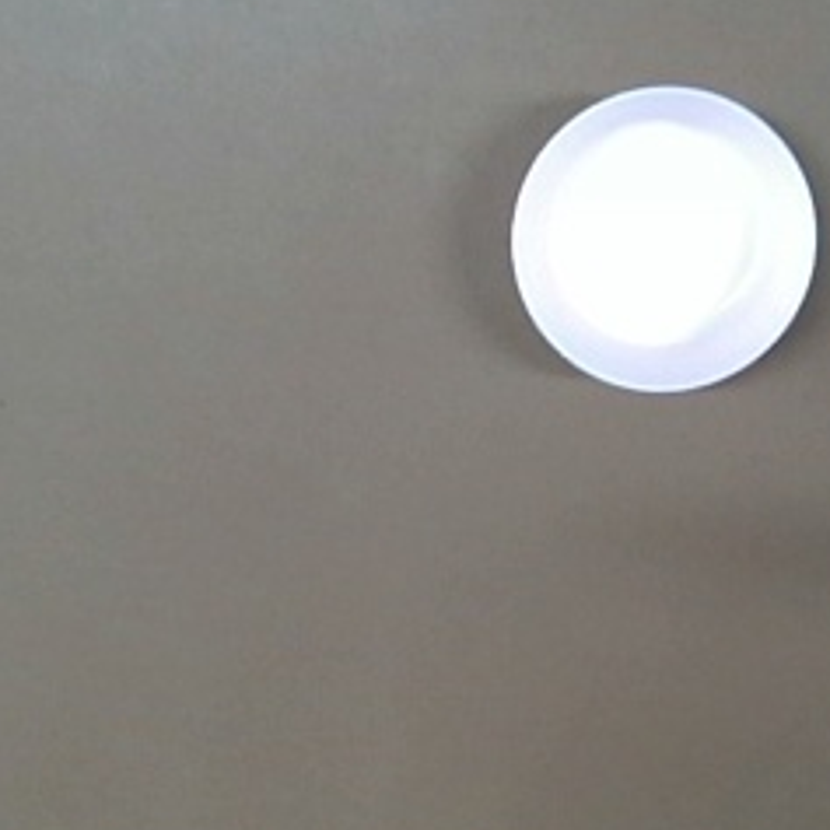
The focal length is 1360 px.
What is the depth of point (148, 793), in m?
0.65
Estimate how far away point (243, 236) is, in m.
0.59
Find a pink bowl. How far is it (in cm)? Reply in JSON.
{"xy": [663, 239], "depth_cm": 57.9}
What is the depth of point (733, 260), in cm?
57.5
